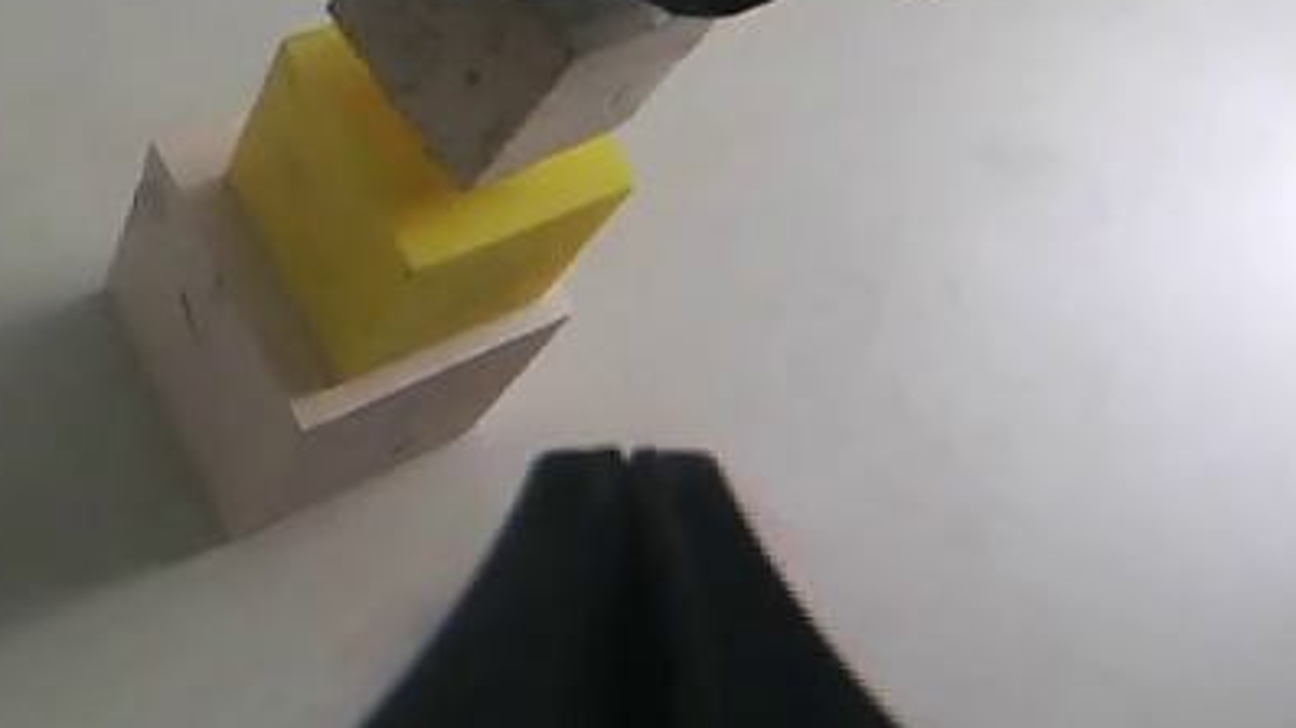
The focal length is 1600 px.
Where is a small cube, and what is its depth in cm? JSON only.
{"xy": [403, 262], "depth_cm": 33.0}
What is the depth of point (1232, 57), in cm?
70.7
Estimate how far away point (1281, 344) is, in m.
0.622
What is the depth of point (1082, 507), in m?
0.541
